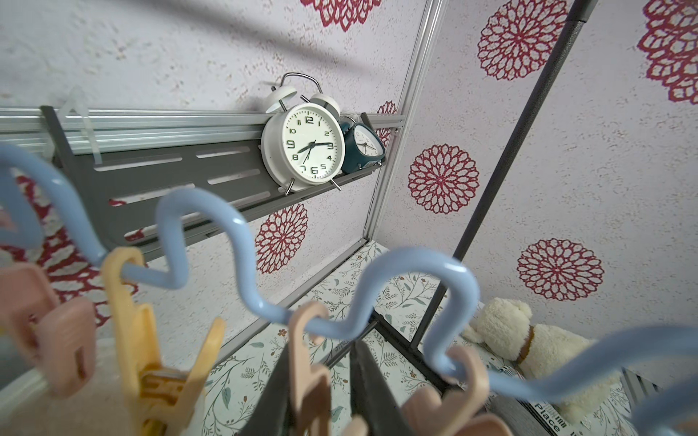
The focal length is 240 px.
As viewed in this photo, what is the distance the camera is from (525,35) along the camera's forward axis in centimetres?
59.1

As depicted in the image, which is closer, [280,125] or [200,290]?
[280,125]

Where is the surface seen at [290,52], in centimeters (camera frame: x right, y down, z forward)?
(-6.6, -23.9, 37.9)

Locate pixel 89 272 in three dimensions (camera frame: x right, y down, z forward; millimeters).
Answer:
(-290, 63, 290)

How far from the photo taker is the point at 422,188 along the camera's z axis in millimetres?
846

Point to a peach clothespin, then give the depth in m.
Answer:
(299,371), 0.070 m

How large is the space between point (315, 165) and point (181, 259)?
0.27 metres

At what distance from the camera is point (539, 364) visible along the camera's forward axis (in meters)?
0.53

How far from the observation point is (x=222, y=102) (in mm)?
324

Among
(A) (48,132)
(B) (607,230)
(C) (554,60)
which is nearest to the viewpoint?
(A) (48,132)

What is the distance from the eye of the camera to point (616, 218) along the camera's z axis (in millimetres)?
582

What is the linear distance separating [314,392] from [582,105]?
2.692 feet

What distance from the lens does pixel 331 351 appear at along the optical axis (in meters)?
0.52

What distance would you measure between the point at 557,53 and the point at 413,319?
55.3 centimetres

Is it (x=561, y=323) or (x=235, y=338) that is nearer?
(x=235, y=338)

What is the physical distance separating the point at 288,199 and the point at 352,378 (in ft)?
0.79

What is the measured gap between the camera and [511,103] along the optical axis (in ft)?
2.10

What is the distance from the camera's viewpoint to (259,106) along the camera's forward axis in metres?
0.37
